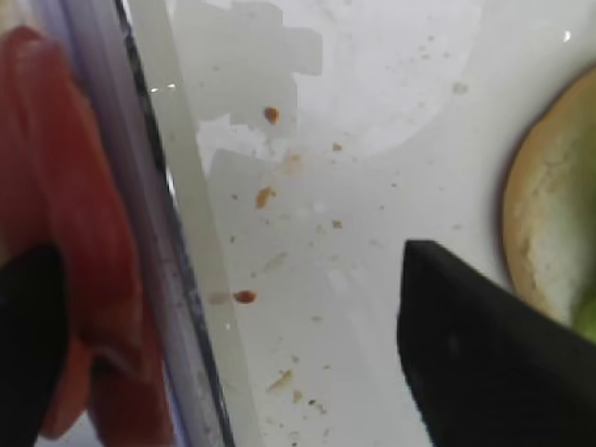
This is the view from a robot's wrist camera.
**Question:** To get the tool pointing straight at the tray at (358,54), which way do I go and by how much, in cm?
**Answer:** 3.3 centimetres to the right, 3.1 centimetres up

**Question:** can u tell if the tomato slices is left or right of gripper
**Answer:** Left

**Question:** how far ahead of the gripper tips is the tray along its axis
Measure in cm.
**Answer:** Roughly 5.7 centimetres

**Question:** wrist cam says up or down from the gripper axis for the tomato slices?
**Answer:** Up

